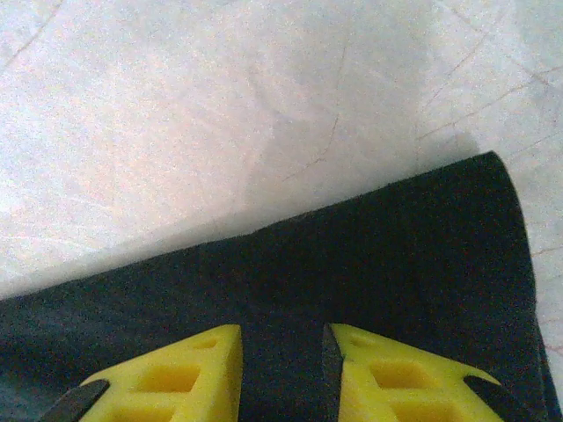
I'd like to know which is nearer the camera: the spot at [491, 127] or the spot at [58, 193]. It looks like the spot at [491, 127] is nearer.
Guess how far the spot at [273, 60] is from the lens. Estimated at 8.2 cm.
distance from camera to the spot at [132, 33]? 8.6 cm from the camera.
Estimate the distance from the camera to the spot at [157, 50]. 8.7 cm, roughly.
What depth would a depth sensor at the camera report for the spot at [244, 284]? I'd estimate 10.9 cm.
